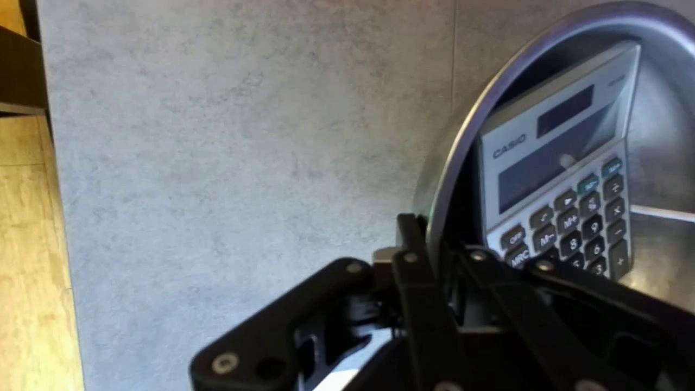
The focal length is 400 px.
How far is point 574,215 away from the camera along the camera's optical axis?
0.179 metres

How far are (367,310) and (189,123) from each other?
15.2 cm

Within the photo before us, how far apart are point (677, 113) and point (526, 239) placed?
0.100 meters

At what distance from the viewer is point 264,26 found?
219mm

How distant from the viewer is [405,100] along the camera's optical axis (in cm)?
24.5

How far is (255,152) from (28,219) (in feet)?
3.142

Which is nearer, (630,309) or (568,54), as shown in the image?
(630,309)

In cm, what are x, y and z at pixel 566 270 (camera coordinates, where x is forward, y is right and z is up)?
(11.8, 6.4, -2.2)

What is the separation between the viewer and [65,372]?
3.149 feet

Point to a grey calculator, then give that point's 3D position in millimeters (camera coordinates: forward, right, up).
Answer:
(559,168), at (168, 88, 12)

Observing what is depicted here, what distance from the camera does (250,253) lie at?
23.5cm

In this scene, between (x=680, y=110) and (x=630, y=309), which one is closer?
(x=630, y=309)

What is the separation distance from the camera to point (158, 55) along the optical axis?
20.8cm

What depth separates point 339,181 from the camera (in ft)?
0.795

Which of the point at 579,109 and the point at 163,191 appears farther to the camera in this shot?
the point at 163,191

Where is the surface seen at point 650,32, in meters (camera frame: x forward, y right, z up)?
(0.158, 0.119, 0.065)

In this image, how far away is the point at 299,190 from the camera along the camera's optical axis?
0.777ft

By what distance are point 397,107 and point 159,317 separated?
0.186m
